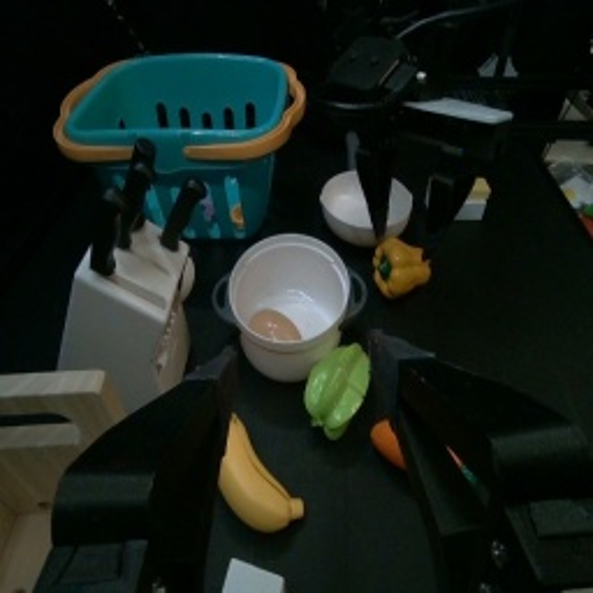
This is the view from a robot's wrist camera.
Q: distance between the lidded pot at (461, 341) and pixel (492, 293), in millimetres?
I don't see the lidded pot anywhere in the frame.
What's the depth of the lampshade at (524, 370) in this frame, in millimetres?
I don't see any lampshade in this image.
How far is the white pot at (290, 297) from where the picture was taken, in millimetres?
429 millimeters
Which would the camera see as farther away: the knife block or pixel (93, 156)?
pixel (93, 156)
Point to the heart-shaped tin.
I don't see any heart-shaped tin in this image.
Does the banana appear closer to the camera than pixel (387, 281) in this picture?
yes
